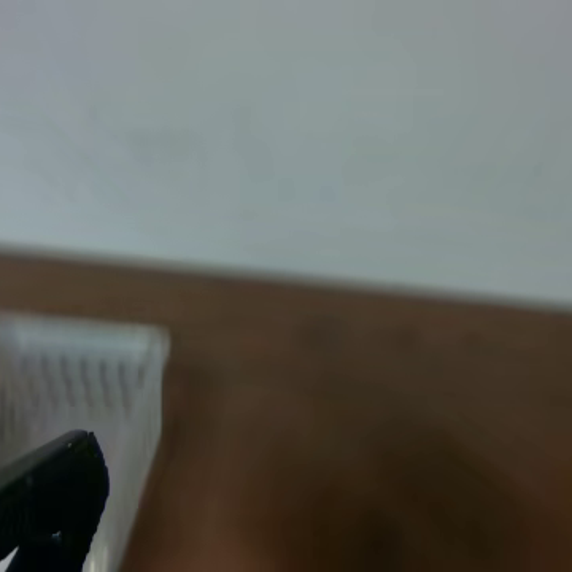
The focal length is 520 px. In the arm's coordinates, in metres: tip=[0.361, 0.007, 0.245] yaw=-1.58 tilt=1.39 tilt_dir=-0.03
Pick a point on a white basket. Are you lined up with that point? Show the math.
White basket: pixel (46, 375)
Where the gripper would land, going straight down: below the image
Gap right in the image ~ -0.191 m
Gap up in the image ~ 0.204 m
Image right, in the arm's axes = (cos(yaw), sin(yaw)) = (cos(-1.58), sin(-1.58)) = (-0.009, -1.000)
Image up, in the arm's axes = (-sin(yaw), cos(yaw)) = (1.000, -0.009)
Move = gap right * image right + gap up * image up = -0.191 * (-0.009, -1.000) + 0.204 * (1.000, -0.009) = (0.206, 0.189) m
New position = tip + move = (0.361, 0.007) + (0.206, 0.189) = (0.567, 0.196) m
Distance to move = sqrt(0.206**2 + 0.189**2) = 0.280 m
Lined up (within 0.02 m)? 0.280 >= 0.02, so no
